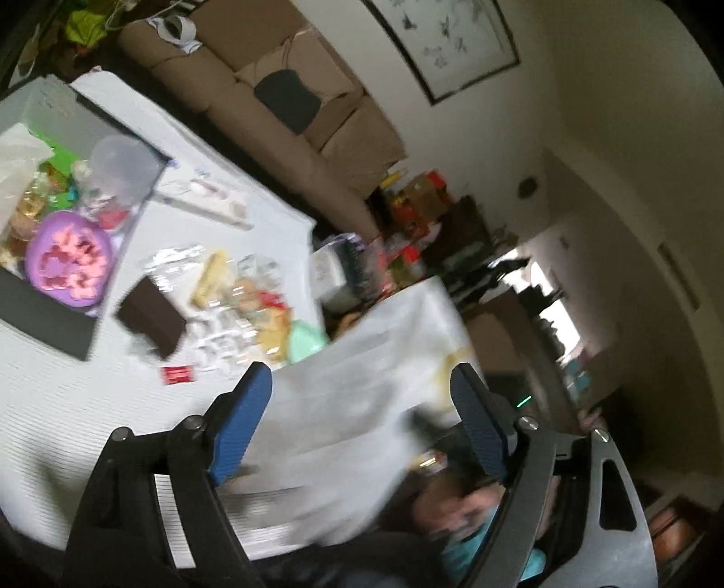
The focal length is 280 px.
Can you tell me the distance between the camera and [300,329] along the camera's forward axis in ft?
1.820

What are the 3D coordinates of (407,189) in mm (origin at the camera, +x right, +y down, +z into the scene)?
(427, -911, 2331)

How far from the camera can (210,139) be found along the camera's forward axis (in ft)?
2.994

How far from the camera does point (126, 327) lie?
0.876ft

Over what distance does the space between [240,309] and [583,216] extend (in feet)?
11.115

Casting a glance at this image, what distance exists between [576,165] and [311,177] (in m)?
2.552

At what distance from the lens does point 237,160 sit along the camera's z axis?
1028mm

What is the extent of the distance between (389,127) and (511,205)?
2.057 m

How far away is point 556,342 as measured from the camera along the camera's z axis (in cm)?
171.1

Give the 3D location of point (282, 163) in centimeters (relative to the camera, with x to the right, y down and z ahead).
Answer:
(-34.4, -57.8, 111.8)

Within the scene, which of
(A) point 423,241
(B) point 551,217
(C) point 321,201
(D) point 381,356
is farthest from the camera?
(B) point 551,217

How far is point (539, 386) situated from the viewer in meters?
1.633

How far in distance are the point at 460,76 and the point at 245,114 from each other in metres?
1.710

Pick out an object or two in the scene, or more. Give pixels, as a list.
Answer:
- table [68, 430]
- container [45, 312]

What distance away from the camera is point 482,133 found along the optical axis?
206.5cm

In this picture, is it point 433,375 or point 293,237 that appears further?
point 293,237

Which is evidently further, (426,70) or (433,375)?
(426,70)

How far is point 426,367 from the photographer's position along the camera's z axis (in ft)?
0.683
